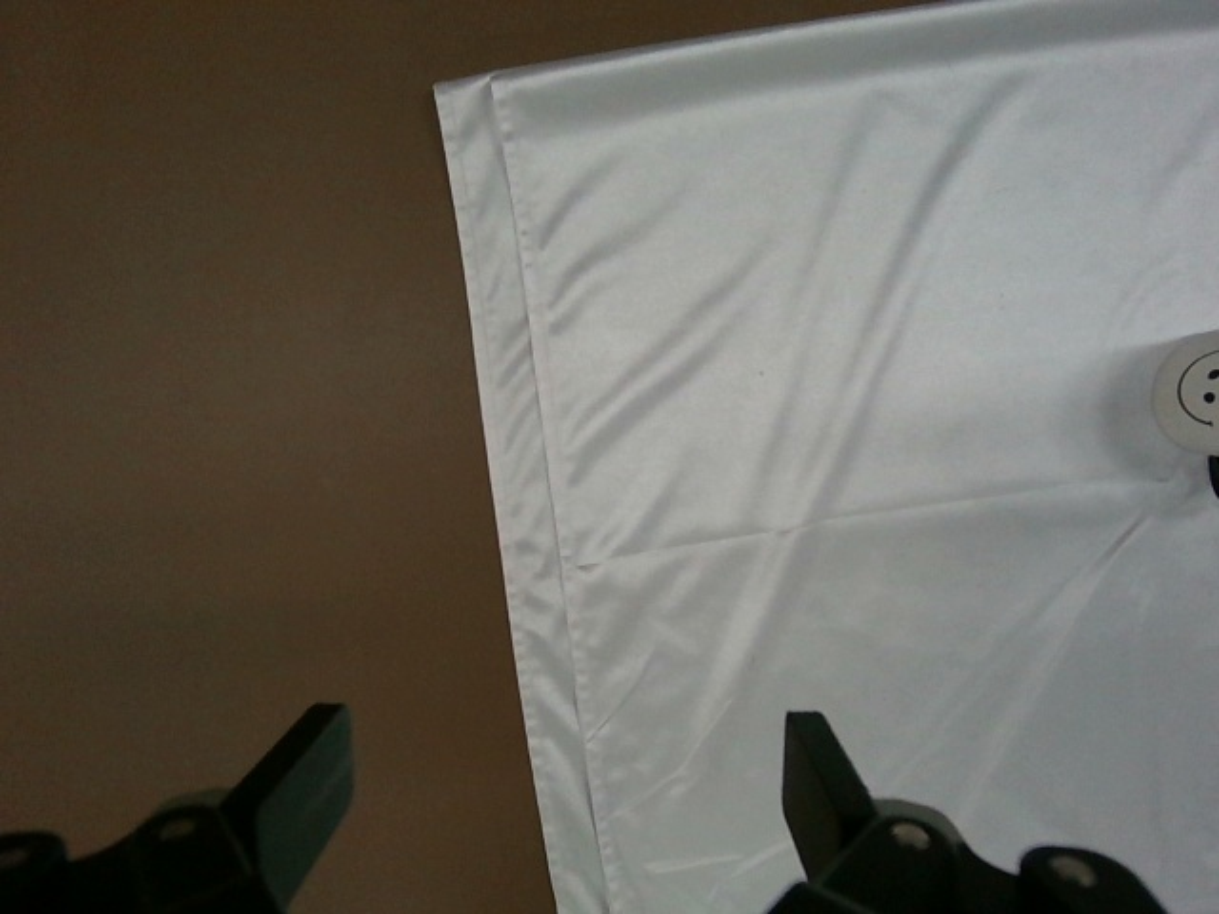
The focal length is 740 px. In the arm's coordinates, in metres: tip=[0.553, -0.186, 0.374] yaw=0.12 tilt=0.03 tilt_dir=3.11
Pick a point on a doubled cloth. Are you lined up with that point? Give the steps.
Doubled cloth: pixel (858, 381)
Going straight down, the gripper lands at: (616, 507)
Error right in the picture ≈ 0.175 m
Error up in the picture ≈ 0.088 m
Picture right, in the arm's axes = (cos(yaw), sin(yaw)) = (cos(0.12), sin(0.12)) = (0.993, 0.120)
Picture up, in the arm's axes = (-sin(yaw), cos(yaw)) = (-0.120, 0.993)
Move = error right · picture right + error up · picture up = 0.175 · (0.993, 0.120) + 0.088 · (-0.120, 0.993) = (0.163, 0.108) m
New position = tip + move = (0.553, -0.186) + (0.163, 0.108) = (0.716, -0.078) m
Length of the move = √(0.163² + 0.108²) = 0.196 m
Lined up (within 0.02 m)? 0.196 ≥ 0.02, so no
